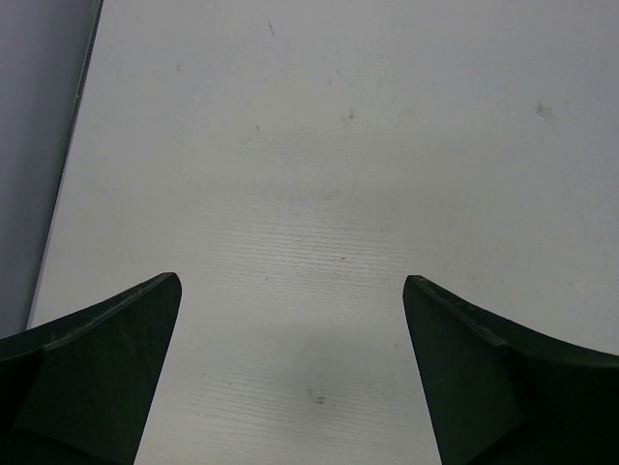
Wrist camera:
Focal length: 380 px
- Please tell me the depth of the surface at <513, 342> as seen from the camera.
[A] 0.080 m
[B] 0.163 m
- A
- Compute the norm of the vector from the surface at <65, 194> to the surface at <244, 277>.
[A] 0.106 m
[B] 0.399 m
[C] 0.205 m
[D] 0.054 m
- C
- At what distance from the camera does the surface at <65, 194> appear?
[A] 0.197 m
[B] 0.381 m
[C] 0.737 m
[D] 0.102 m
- B
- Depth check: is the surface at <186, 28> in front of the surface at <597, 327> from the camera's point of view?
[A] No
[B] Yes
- A
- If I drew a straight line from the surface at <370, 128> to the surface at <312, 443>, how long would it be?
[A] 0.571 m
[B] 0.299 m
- B
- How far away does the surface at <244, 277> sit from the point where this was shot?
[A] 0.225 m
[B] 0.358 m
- B
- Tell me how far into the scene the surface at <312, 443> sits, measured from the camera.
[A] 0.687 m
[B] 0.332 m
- B
